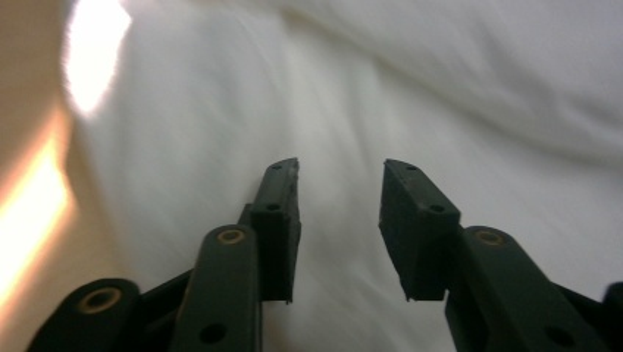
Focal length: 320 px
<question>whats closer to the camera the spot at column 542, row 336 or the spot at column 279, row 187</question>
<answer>the spot at column 542, row 336</answer>
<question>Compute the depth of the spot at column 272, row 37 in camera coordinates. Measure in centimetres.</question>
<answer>19.3 cm</answer>
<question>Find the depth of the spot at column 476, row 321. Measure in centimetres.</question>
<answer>6.4 cm</answer>
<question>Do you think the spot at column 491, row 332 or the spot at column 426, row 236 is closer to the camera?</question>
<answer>the spot at column 491, row 332</answer>
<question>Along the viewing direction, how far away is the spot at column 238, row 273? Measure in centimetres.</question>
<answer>6.1 cm</answer>
